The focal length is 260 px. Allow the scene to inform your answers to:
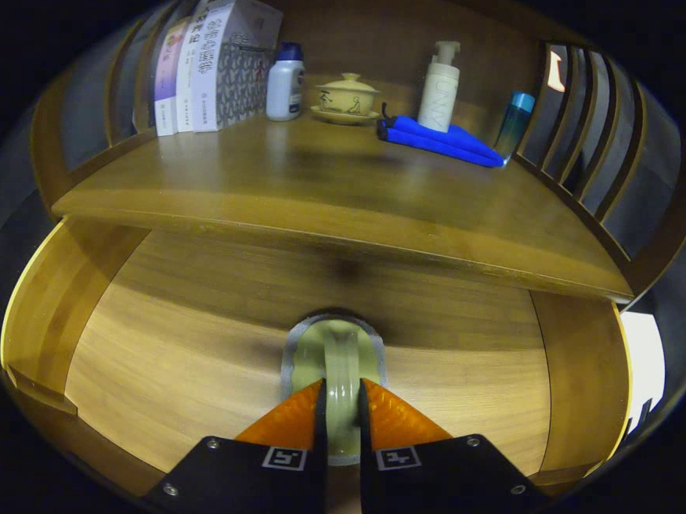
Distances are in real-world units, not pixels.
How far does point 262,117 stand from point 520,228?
332 millimetres

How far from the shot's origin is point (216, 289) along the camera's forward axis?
21.3 centimetres

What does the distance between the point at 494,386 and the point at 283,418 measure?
186 millimetres

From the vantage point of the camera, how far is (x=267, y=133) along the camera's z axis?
22.6cm

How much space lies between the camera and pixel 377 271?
0.25 metres

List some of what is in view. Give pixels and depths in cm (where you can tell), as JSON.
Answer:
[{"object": "teal bottle", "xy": [514, 124], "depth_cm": 24.5}, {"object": "saucer", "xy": [344, 117], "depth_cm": 26.2}, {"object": "open drawer", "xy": [185, 350], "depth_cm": 16.4}, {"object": "slatted side rail", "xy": [586, 140]}, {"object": "pale green cup", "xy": [335, 357]}, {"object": "folded blue cloth", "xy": [442, 142], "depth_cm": 23.5}]

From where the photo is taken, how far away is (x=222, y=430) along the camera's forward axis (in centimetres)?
12.3

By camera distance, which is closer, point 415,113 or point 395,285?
point 395,285

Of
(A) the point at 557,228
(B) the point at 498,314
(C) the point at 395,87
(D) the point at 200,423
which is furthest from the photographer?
(C) the point at 395,87

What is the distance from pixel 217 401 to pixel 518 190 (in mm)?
344

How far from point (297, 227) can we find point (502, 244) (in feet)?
0.37

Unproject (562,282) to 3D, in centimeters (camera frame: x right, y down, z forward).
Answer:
(13.4, 1.4, 11.2)

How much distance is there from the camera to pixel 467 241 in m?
0.12

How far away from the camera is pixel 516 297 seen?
0.25m

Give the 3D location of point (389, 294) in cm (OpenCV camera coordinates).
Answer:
(4.3, 4.0, 23.3)

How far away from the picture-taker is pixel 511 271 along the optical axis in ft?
0.37

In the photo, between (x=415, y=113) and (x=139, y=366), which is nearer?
(x=139, y=366)

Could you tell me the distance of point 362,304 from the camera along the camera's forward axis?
221 mm
